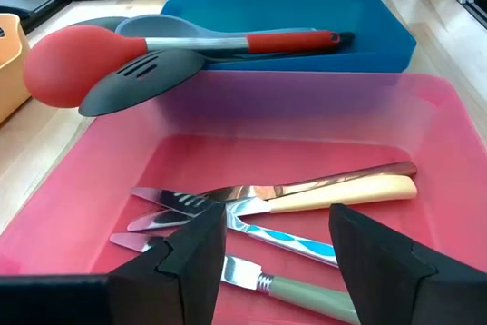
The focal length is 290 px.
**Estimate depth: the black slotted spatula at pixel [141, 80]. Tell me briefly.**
Close to 20.9 centimeters.

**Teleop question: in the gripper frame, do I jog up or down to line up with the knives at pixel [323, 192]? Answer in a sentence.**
To aim directly at the knives at pixel [323, 192], the end effector must shift, in its own frame, down.

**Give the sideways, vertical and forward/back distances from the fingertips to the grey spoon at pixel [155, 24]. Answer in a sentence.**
I'd say 10.0 centimeters to the left, 8.4 centimeters up and 20.2 centimeters forward.

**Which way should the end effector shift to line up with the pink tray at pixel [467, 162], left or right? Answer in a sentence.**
I'd say right.

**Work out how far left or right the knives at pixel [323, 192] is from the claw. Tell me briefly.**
Looks like 4.3 centimeters to the right.

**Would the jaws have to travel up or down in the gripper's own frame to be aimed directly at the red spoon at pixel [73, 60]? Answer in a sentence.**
In the gripper's frame, pointing straight at the red spoon at pixel [73, 60] requires the gripper to move up.

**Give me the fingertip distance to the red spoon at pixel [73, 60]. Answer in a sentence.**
The fingertips are 23.3 centimeters from the red spoon at pixel [73, 60].

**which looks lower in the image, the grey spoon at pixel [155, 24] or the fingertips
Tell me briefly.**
The fingertips are lower in the image.

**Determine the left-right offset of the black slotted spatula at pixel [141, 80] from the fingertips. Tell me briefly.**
Roughly 9.0 centimeters to the left.

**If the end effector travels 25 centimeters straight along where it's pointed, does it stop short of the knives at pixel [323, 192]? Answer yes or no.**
no

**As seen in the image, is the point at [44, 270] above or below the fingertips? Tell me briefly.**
The point at [44, 270] appears below the fingertips in the image.

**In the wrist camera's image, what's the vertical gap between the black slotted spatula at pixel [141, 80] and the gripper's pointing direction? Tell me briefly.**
4.0 centimeters up in the wrist view.

